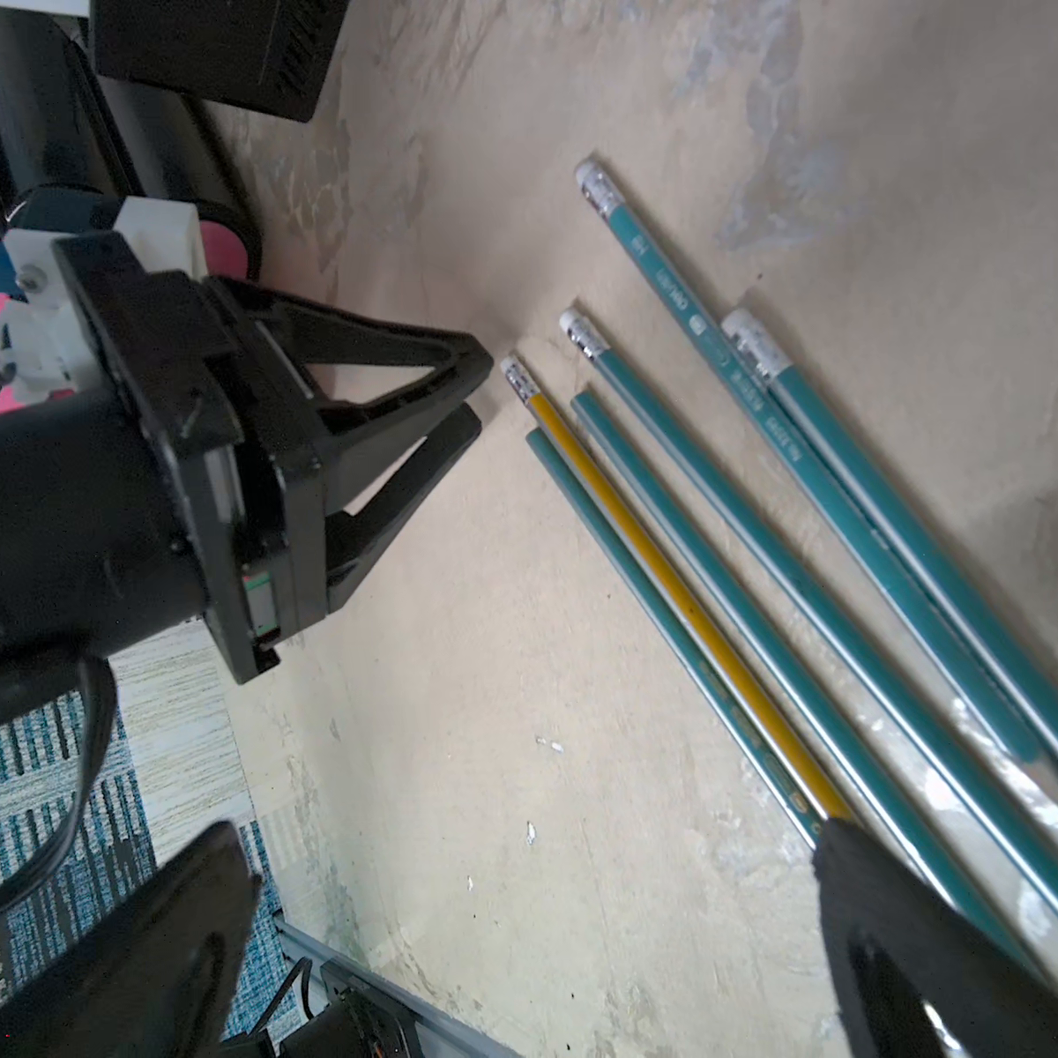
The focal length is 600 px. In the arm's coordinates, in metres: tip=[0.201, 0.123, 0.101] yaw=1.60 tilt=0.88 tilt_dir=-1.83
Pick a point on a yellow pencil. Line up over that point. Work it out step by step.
Yellow pencil: pixel (684, 607)
Going straight down, the gripper lands at: (796, 686)
Offset right in the picture ≈ -0.034 m
Offset up in the picture ≈ 0.011 m
Picture right, in the arm's axes = (cos(yaw), sin(yaw)) = (cos(1.60), sin(1.60)) = (-0.029, 1.000)
Picture up, in the arm's axes = (-sin(yaw), cos(yaw)) = (-1.000, -0.029)
Move = offset right · picture right + offset up · picture up = -0.034 · (-0.029, 1.000) + 0.011 · (-1.000, -0.029) = (-0.010, -0.034) m
Target = tip + move = (0.201, 0.123) + (-0.010, -0.034) = (0.191, 0.089) m
Distance to move = √((-0.010)² + (-0.034)²) = 0.035 m
Lined up to begin with (within 0.02 m)? 0.035 ≥ 0.02, so no
